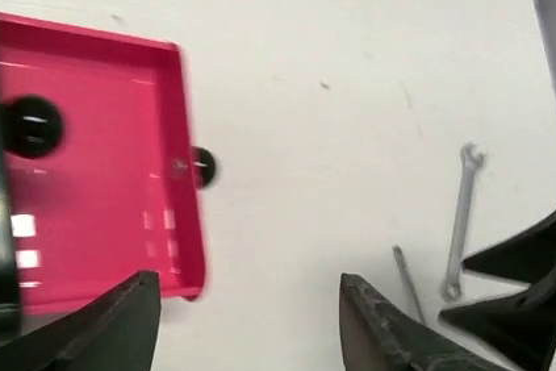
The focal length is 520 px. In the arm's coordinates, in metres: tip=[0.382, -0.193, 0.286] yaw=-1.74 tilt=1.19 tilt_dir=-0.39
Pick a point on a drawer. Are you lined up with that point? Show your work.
Drawer: pixel (118, 194)
Spot straight below the gripper: (88, 326)
Gap right in the image ≈ 0.001 m
Gap up in the image ≈ 0.082 m
Image right, in the arm's axes = (cos(yaw), sin(yaw)) = (cos(-1.74), sin(-1.74)) = (-0.168, -0.986)
Image up, in the arm's axes = (-sin(yaw), cos(yaw)) = (0.986, -0.168)
Move = gap right · image right + gap up · image up = 0.001 · (-0.168, -0.986) + 0.082 · (0.986, -0.168) = (0.081, -0.015) m
New position = tip + move = (0.382, -0.193) + (0.081, -0.015) = (0.463, -0.208) m
Length of the move = √(0.081² + (-0.015)²) = 0.082 m
Lined up (within 0.02 m)? 0.082 ≥ 0.02, so no
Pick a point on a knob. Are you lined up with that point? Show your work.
Knob: pixel (201, 166)
Spot straight below the gripper: (88, 326)
Gap right in the image ≈ 0.051 m
Gap up in the image ≈ 0.104 m
Image right, in the arm's axes = (cos(yaw), sin(yaw)) = (cos(-1.74), sin(-1.74)) = (-0.168, -0.986)
Image up, in the arm's axes = (-sin(yaw), cos(yaw)) = (0.986, -0.168)
Move = gap right · image right + gap up · image up = 0.051 · (-0.168, -0.986) + 0.104 · (0.986, -0.168) = (0.094, -0.068) m
New position = tip + move = (0.382, -0.193) + (0.094, -0.068) = (0.476, -0.261) m
Length of the move = √(0.094² + (-0.068)²) = 0.116 m
Lined up (within 0.02 m)? 0.116 ≥ 0.02, so no
